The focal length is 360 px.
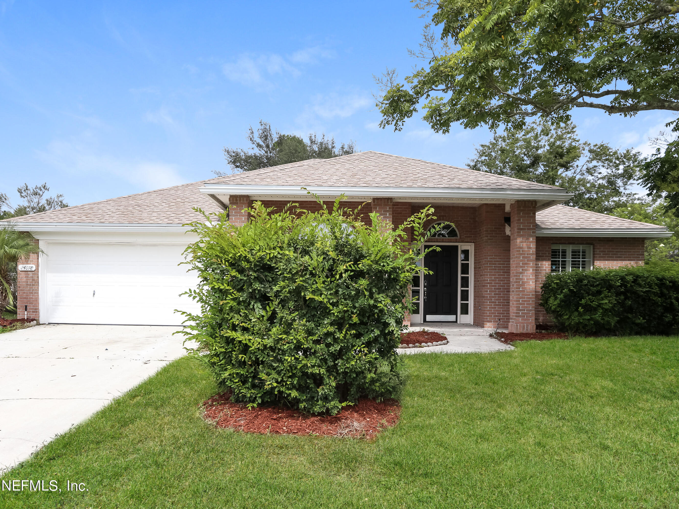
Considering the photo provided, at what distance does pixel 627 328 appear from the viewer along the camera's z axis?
7.99m

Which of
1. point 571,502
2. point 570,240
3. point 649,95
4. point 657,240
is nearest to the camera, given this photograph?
point 571,502

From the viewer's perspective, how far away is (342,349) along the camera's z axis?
373 cm

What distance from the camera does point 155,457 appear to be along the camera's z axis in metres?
2.99

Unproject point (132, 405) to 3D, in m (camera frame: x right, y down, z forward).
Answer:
(-2.39, 1.74, 4.12)

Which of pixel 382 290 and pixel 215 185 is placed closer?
pixel 382 290

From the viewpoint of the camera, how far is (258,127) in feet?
99.2

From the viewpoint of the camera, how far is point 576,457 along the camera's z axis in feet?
10.4

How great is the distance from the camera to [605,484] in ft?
9.10

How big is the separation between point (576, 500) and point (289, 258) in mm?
3006

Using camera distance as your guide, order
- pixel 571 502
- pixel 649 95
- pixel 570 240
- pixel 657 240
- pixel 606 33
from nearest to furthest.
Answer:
pixel 571 502, pixel 649 95, pixel 606 33, pixel 570 240, pixel 657 240

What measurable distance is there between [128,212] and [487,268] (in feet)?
33.7

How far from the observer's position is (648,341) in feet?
24.0

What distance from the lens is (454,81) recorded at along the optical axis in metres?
8.24

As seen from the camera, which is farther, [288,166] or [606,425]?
[288,166]

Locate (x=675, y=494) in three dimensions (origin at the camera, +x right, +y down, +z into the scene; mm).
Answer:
(2469, 1769, 2682)

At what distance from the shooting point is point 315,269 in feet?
12.0

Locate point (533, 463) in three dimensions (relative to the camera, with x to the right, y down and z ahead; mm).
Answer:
(1624, 1753, 3039)

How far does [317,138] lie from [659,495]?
101 feet

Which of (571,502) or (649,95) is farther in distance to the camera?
(649,95)

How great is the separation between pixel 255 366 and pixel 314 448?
1.05 metres

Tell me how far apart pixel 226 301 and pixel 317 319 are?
95 cm

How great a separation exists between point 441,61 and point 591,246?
6857 millimetres
